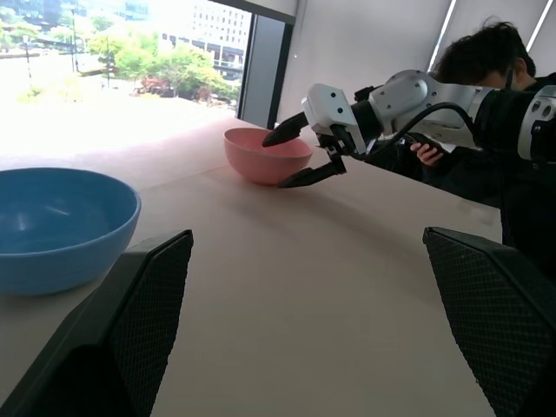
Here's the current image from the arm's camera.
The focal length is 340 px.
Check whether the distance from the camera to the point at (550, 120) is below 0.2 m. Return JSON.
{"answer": false}
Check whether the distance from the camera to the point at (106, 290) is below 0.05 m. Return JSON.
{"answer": false}
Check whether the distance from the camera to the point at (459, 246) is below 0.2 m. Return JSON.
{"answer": true}
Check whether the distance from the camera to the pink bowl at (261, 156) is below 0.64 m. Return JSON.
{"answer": true}
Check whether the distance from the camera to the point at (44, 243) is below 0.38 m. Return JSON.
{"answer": true}
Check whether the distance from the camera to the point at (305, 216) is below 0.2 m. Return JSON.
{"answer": false}
